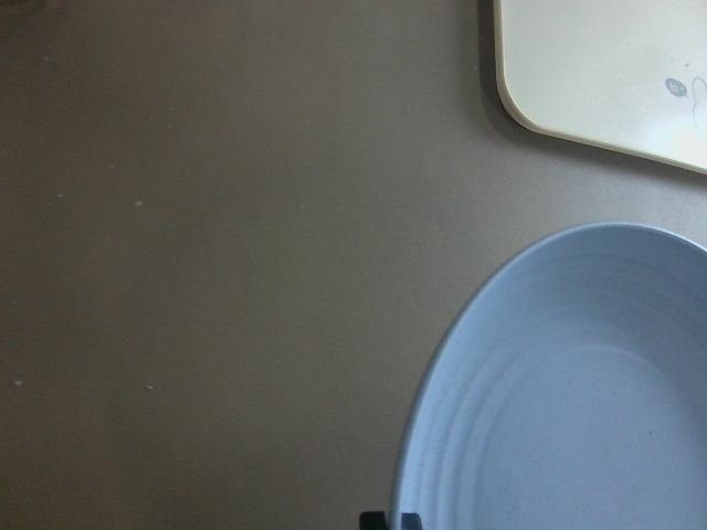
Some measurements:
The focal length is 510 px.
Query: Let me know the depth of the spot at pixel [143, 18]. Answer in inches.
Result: 10
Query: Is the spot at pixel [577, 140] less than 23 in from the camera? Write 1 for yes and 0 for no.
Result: 1
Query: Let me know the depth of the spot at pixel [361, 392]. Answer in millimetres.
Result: 278
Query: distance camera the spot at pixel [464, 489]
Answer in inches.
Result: 7
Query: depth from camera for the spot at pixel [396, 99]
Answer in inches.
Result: 13
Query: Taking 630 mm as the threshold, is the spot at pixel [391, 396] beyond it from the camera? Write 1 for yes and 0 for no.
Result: 0
